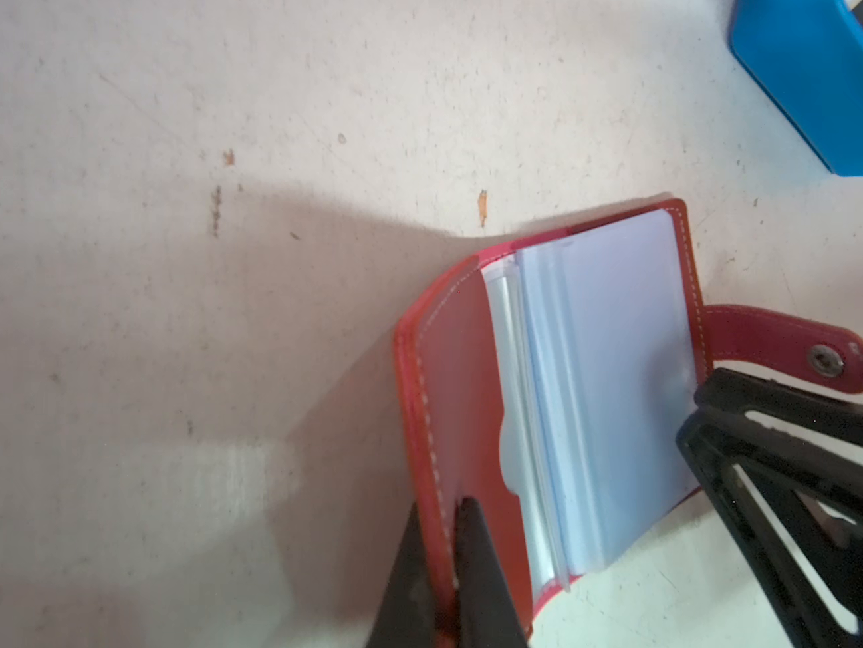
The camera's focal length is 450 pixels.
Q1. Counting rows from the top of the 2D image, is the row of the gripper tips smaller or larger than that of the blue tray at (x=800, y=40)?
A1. The row number is larger for the gripper tips.

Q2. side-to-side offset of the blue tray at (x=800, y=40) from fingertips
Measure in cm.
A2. To be in line with the blue tray at (x=800, y=40), the fingertips should slide 13.7 centimeters to the right.

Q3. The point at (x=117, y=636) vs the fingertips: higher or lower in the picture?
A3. In the picture, the point at (x=117, y=636) appears lower than the fingertips.

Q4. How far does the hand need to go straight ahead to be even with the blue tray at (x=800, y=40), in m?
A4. In the gripper's forward direction, the gap from the tips to the blue tray at (x=800, y=40) measures 0.125 meters.

